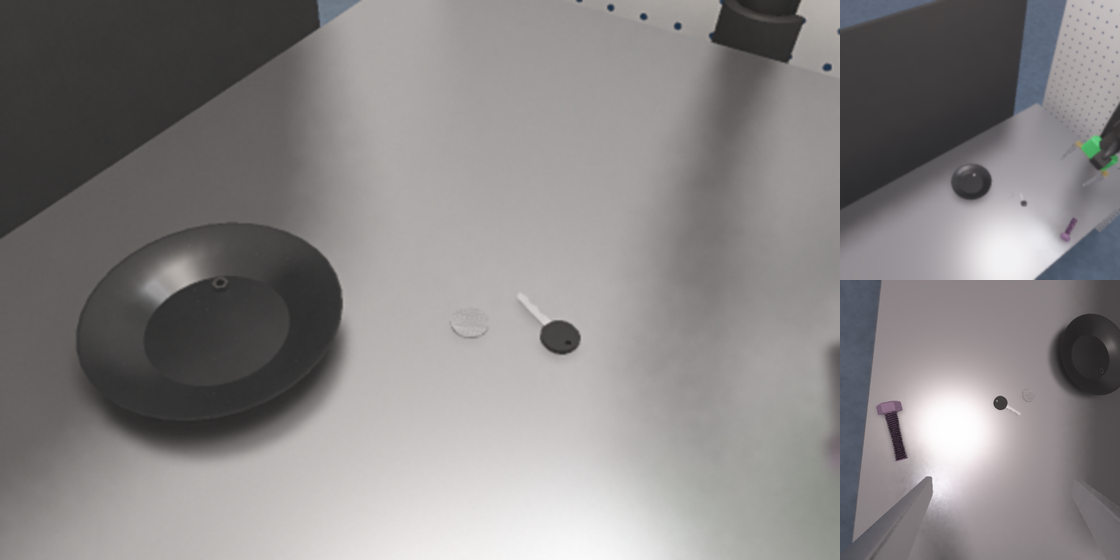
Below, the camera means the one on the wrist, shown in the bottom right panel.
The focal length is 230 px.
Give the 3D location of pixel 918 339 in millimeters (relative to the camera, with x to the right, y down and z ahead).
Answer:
(-102, -135, 389)

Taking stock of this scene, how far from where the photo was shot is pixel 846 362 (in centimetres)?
92.5

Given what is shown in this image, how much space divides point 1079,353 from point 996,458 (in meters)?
0.274

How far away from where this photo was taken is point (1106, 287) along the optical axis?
1.620ft

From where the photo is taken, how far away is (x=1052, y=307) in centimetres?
45.7

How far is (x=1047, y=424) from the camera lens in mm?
437

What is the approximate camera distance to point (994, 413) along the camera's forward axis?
1.354ft

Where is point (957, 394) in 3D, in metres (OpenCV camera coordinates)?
(-0.038, -0.045, 0.399)

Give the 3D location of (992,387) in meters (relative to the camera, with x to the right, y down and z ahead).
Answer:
(0.022, -0.059, 0.415)

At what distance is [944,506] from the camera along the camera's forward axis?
382mm

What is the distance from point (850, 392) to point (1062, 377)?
82.1cm

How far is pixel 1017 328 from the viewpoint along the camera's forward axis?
435mm

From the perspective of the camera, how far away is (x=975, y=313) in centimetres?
41.6

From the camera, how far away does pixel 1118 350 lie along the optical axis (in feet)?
1.556

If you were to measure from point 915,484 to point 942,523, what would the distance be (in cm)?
7.9

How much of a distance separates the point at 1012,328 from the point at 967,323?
0.088 metres
